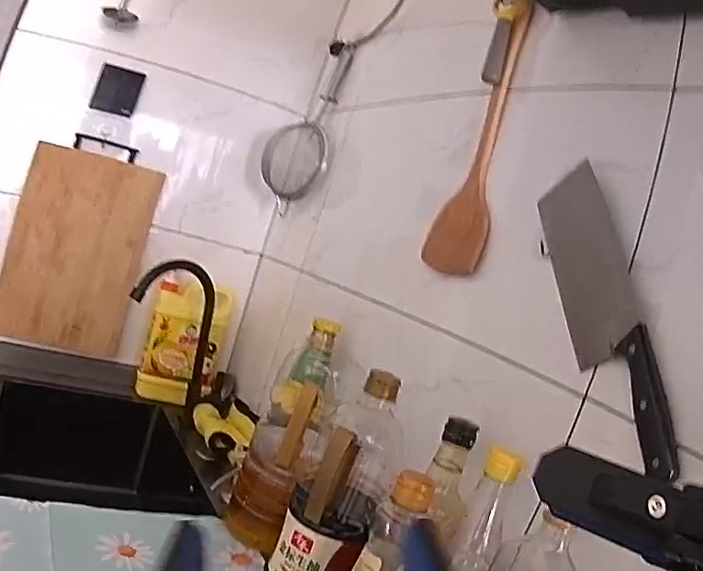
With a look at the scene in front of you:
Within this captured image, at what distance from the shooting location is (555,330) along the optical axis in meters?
0.503

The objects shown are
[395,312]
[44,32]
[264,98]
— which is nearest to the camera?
[395,312]

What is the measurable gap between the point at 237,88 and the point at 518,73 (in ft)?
1.972

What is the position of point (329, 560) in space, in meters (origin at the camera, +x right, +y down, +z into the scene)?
(-0.020, 0.271, 0.515)

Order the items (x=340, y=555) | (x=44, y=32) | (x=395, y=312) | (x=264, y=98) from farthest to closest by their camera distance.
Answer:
(x=264, y=98), (x=44, y=32), (x=395, y=312), (x=340, y=555)

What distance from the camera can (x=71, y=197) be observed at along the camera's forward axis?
0.922m

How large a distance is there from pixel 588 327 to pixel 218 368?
2.584 ft

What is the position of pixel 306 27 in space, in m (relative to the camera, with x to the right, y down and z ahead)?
(-0.081, -0.537, 1.088)

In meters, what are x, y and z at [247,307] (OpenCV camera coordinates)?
(-0.209, 0.042, 1.134)

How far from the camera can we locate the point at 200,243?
3.530ft

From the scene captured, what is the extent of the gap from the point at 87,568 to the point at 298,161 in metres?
0.751

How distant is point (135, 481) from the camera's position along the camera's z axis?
993 mm

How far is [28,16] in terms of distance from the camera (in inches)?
32.77

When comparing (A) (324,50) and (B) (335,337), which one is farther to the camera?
(A) (324,50)

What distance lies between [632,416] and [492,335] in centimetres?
18.6

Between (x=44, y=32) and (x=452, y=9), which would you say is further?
(x=44, y=32)

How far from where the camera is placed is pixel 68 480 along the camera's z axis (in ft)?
3.023

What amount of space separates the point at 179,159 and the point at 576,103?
2.405 ft

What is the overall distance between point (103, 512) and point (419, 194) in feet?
1.827

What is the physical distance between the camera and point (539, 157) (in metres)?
0.574

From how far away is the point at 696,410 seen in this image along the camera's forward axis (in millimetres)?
365

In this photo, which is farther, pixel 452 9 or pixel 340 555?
pixel 452 9

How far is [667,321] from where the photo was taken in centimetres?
40.8
